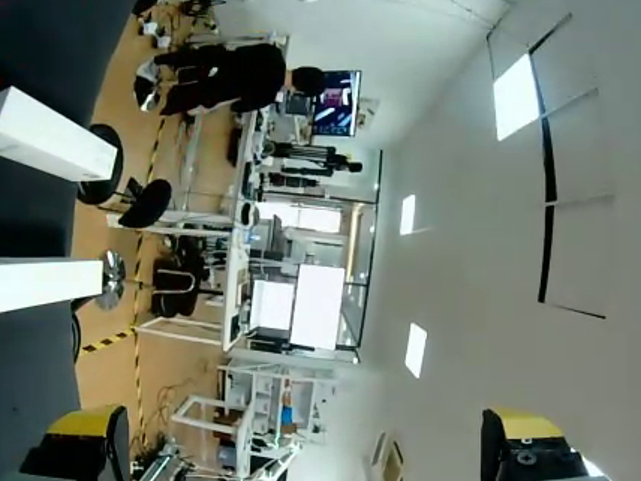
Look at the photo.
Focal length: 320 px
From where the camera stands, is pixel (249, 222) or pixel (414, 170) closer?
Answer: Pixel (249, 222)
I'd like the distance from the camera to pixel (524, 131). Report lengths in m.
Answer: 1.87 metres
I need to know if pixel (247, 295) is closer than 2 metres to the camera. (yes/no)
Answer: No
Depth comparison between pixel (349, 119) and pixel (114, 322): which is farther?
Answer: Pixel (349, 119)
